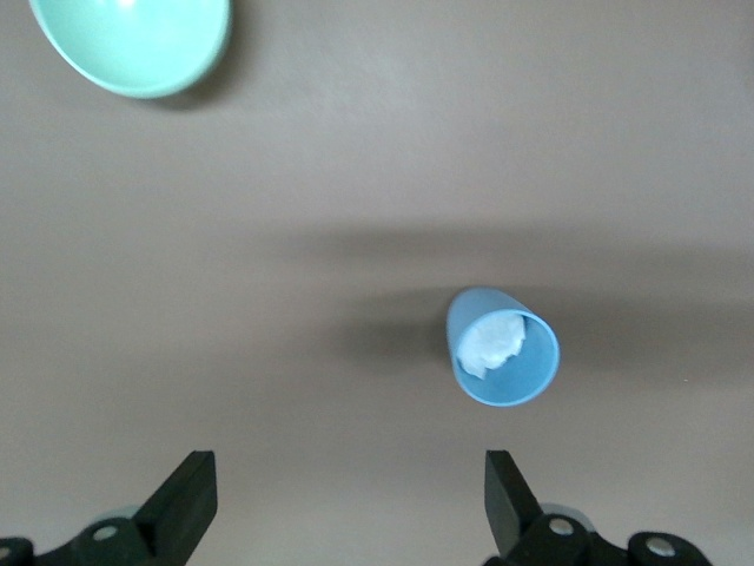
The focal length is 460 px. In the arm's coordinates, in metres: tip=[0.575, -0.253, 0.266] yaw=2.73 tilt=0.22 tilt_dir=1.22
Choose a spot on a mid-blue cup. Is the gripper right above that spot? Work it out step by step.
Mid-blue cup: at (524, 376)
Where the gripper would land: (364, 267)
Error right in the picture ≈ 0.128 m
Error up in the picture ≈ -0.074 m
Picture right, in the arm's axes = (cos(yaw), sin(yaw)) = (cos(2.73), sin(2.73)) = (-0.916, 0.400)
Picture up, in the arm's axes = (-sin(yaw), cos(yaw)) = (-0.400, -0.916)
Move = error right × picture right + error up × picture up = 0.128 × (-0.916, 0.400) + (-0.074) × (-0.400, -0.916) = (-0.088, 0.119) m
Goal = tip + move = (0.575, -0.253) + (-0.088, 0.119) = (0.487, -0.134) m
Distance to move = √((-0.088)² + 0.119²) = 0.148 m
Lined up (within 0.02 m)? 0.148 ≥ 0.02, so no
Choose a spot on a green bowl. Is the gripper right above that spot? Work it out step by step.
Green bowl: at (137, 47)
Where the gripper would land: (364, 267)
Error right in the picture ≈ -0.170 m
Error up in the picture ≈ 0.183 m
Picture right, in the arm's axes = (cos(yaw), sin(yaw)) = (cos(2.73), sin(2.73)) = (-0.916, 0.400)
Picture up, in the arm's axes = (-sin(yaw), cos(yaw)) = (-0.400, -0.916)
Move = error right × picture right + error up × picture up = -0.170 × (-0.916, 0.400) + 0.183 × (-0.400, -0.916) = (0.083, -0.236) m
Goal = tip + move = (0.575, -0.253) + (0.083, -0.236) = (0.658, -0.489) m
Distance to move = √(0.083² + (-0.236)²) = 0.250 m
Lined up (within 0.02 m)? 0.250 ≥ 0.02, so no
